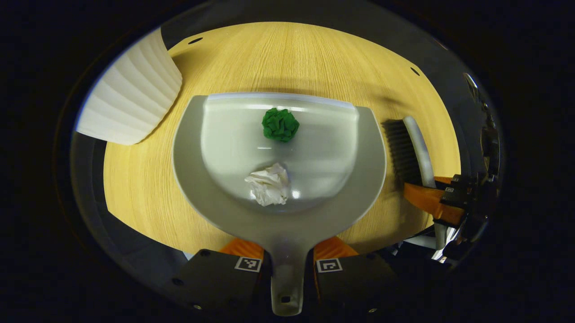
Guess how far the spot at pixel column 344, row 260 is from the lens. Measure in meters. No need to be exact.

Somewhere near 0.06 meters.

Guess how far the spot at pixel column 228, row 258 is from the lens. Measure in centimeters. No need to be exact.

It's 6 centimeters away.

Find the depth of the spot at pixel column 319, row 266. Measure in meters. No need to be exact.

The spot at pixel column 319, row 266 sits about 0.06 meters away.

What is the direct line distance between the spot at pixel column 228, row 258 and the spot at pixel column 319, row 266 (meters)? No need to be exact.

I'd say 0.05 meters.

